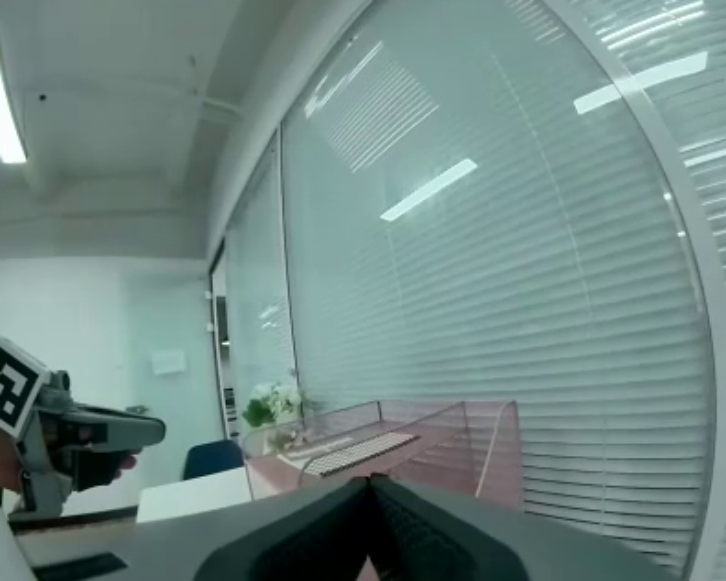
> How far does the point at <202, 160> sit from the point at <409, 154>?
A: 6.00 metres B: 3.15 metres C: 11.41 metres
B
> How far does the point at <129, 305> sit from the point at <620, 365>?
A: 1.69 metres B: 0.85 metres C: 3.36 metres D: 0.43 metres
C
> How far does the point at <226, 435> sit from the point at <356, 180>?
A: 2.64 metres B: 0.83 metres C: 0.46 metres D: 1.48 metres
A
